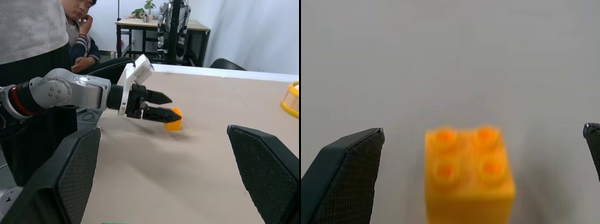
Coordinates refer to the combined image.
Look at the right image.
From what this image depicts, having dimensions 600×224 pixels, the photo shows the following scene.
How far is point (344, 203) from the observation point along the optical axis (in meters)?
0.07

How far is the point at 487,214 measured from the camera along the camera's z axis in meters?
0.11

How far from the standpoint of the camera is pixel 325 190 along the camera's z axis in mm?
62

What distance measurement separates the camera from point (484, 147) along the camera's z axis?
0.12 meters

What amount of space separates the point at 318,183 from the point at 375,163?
0.03 metres

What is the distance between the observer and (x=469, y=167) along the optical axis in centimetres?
11.2

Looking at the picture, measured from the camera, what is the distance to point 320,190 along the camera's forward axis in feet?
0.20

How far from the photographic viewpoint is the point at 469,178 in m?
0.11

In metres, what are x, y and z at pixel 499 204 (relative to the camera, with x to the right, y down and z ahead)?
(0.018, 0.034, 0.106)

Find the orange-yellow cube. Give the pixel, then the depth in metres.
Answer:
(468,184), 0.106 metres

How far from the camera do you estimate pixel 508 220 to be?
131 mm

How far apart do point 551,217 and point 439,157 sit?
2.44 inches

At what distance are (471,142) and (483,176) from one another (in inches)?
0.76

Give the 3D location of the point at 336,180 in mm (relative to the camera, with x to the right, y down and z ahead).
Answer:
(-26, 15, 66)
